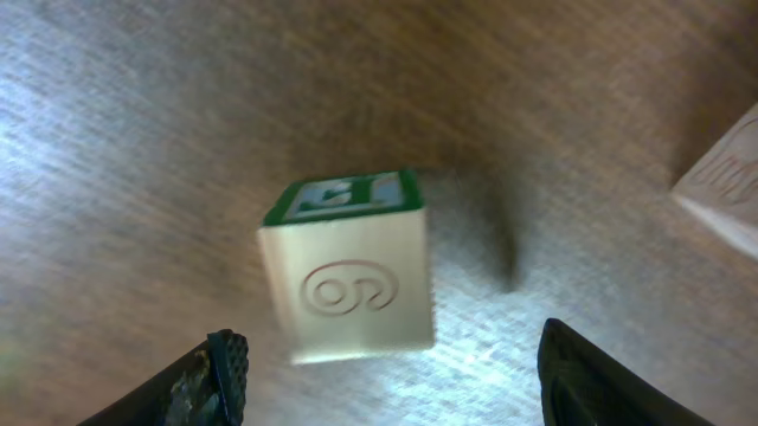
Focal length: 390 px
Prompt: To pick up the pale picture cube at pixel column 344, row 230, how wide is it across? Tell me briefly.
Response: The true width of the pale picture cube at pixel column 344, row 230 is 3.0 cm.

